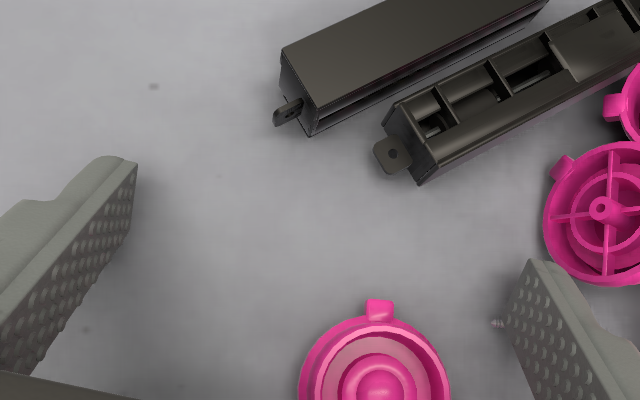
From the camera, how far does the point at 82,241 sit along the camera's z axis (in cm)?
11.4

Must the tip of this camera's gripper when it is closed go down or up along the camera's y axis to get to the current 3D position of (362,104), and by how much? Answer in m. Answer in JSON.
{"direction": "up", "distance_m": 0.038}

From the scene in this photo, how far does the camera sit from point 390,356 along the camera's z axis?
148 millimetres

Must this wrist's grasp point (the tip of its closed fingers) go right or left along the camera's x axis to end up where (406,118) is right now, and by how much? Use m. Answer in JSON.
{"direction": "right", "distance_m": 0.020}

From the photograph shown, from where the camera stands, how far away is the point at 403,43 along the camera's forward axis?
155 millimetres

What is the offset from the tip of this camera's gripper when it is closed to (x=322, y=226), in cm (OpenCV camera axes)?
(-0.2, -0.4, 1.1)

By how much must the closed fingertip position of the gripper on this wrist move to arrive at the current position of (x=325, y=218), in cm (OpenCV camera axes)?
(-0.1, -0.6, 1.1)

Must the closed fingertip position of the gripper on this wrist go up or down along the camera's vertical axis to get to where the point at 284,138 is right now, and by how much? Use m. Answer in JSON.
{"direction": "up", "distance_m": 0.029}

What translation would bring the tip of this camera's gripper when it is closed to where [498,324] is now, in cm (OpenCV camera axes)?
(4.6, 2.3, 0.8)

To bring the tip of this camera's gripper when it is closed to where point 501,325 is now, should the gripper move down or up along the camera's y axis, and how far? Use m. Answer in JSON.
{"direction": "down", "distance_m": 0.023}

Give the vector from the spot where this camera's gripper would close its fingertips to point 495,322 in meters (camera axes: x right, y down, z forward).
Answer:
(0.045, 0.022, 0.008)

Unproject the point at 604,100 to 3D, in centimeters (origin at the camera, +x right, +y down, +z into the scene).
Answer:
(8.3, -2.9, 17.1)

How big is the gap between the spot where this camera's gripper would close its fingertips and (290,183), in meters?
0.023

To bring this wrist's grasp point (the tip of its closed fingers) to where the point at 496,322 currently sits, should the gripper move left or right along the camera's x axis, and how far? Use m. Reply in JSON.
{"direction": "right", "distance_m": 0.046}

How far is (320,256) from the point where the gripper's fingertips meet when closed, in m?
0.010

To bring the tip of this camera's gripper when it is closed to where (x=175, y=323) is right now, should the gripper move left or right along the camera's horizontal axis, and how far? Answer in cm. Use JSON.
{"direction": "left", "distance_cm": 4.0}

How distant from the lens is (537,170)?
0.577 ft
